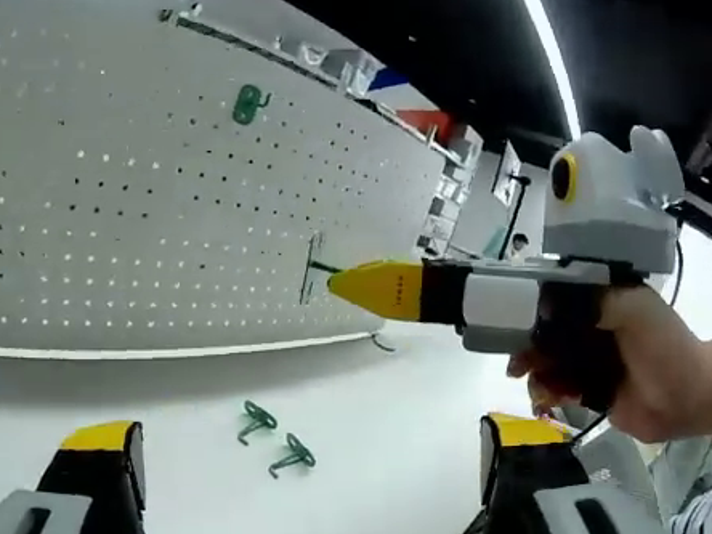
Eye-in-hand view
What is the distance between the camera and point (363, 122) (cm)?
42.7 cm
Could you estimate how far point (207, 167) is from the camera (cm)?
31.3 cm
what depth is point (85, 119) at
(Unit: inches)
8.1 in
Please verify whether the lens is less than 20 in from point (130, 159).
yes
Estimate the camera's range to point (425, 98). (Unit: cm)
397.5 cm
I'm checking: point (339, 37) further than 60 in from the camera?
yes
